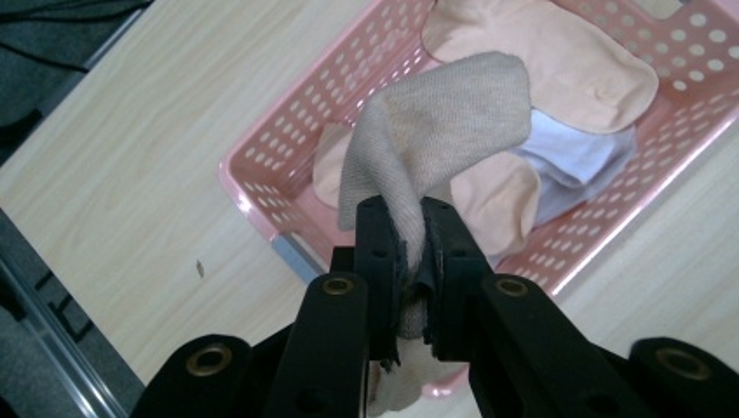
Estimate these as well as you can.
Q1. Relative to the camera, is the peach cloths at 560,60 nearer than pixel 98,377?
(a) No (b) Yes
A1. b

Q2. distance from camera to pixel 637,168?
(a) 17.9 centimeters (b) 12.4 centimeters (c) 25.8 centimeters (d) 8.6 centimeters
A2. c

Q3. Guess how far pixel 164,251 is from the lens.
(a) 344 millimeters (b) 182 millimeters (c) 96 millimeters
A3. a

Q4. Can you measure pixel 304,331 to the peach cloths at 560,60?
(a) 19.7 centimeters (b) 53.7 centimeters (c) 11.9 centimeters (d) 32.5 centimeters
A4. d

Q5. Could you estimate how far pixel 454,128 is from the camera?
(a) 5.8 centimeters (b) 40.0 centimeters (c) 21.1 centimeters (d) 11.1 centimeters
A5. d

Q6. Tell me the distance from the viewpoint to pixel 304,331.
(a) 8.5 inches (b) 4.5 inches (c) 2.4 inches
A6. c

